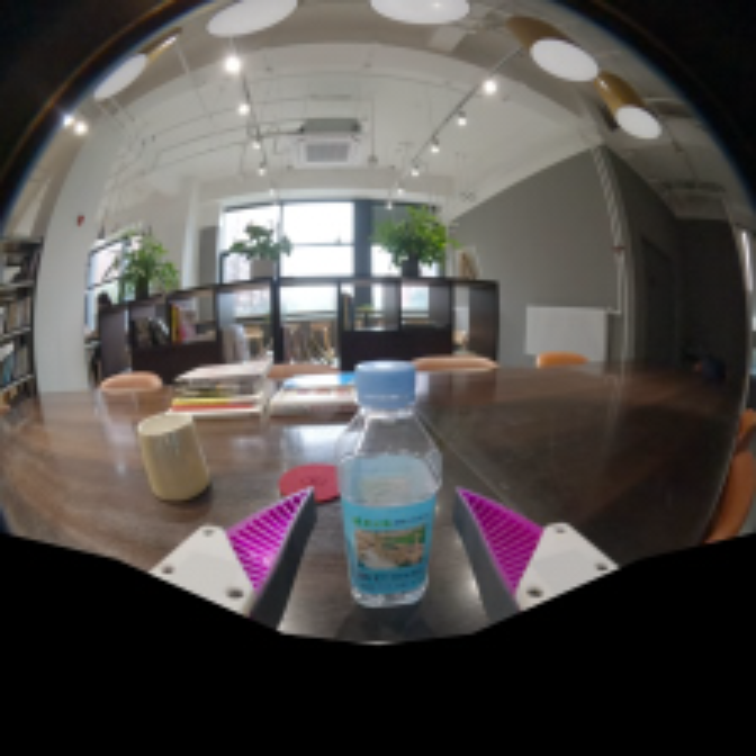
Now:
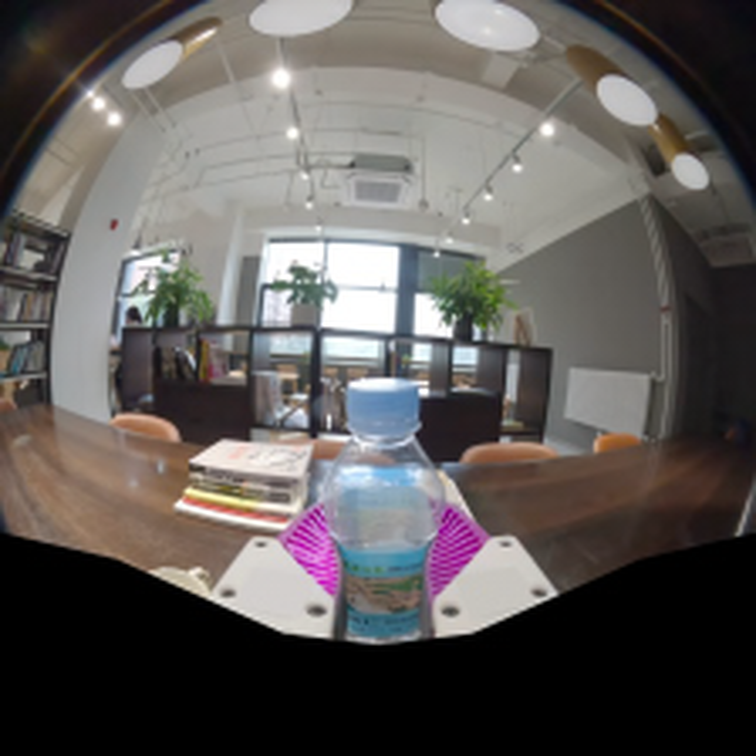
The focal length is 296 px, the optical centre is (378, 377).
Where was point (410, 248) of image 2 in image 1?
[362, 202]
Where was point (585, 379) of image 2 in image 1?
[542, 316]
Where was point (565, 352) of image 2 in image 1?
[519, 290]
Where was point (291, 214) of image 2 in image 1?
[245, 182]
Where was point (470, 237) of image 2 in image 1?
[423, 188]
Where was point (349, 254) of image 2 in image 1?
[304, 214]
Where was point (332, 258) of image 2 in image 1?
[287, 219]
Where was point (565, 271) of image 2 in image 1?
[518, 216]
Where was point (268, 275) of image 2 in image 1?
[225, 242]
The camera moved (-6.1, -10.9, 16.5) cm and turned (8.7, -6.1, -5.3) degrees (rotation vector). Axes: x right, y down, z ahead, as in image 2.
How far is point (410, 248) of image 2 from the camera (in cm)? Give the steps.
Match in image 1: (362, 202)
Lens distortion: too large to triangulate
Estimated depth ≈ 617.2 cm
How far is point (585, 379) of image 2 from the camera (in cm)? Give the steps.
Match in image 1: (542, 316)
Lens distortion: too large to triangulate
Estimated depth ≈ 315.7 cm
